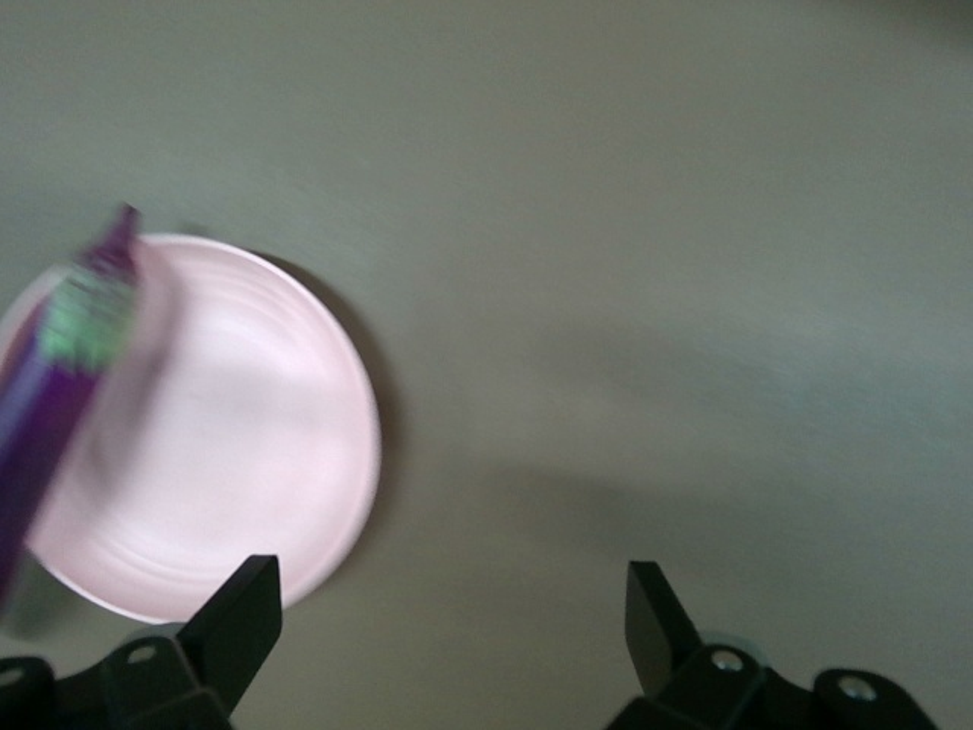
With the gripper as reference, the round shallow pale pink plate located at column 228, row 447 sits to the left.
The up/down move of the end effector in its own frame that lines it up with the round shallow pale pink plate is 8 mm up.
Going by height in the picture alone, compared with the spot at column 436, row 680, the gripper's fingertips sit higher.
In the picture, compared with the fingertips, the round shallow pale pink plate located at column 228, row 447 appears higher.
